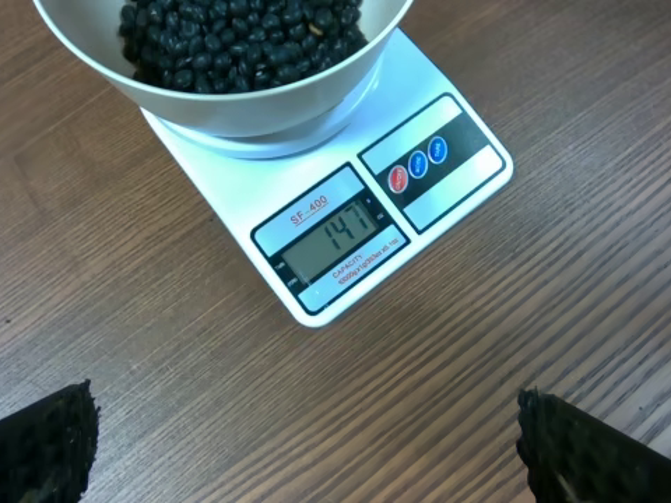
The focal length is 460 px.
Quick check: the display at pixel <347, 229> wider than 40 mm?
No.

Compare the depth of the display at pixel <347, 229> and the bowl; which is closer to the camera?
The bowl.

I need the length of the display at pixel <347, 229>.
51 mm.

